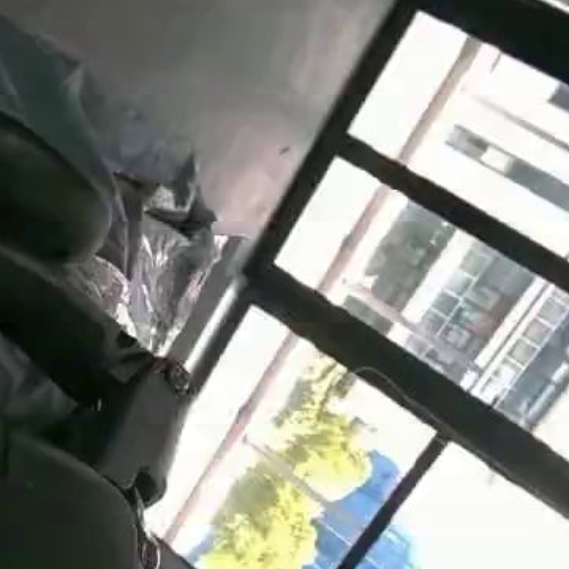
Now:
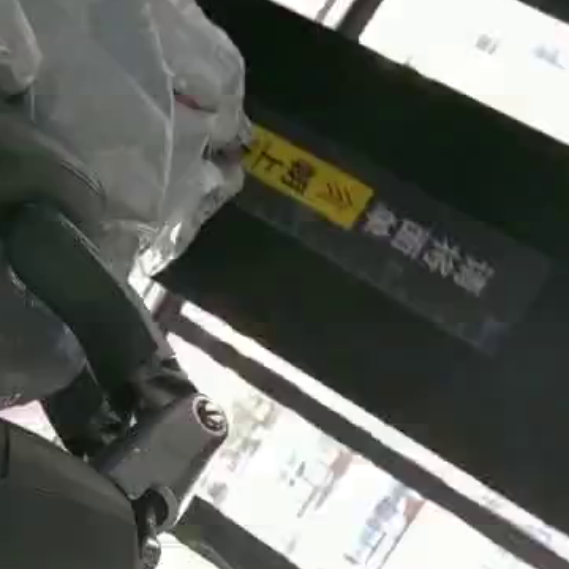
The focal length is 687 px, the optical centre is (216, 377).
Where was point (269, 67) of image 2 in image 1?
out of view
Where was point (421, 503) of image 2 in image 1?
out of view
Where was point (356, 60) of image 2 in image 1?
out of view
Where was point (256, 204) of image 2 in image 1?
out of view
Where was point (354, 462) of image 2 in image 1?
[534, 287]
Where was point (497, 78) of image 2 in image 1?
out of view
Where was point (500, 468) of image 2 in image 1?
out of view
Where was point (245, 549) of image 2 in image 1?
[413, 378]
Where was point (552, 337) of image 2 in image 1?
out of view
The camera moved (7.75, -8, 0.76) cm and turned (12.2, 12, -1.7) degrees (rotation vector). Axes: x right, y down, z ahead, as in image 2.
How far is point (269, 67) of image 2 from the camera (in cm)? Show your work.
In image 1: out of view, so can't triangulate
Depth ≈ 32.7 cm
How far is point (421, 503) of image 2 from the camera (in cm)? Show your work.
In image 1: out of view, so can't triangulate
Depth ≈ 257.7 cm
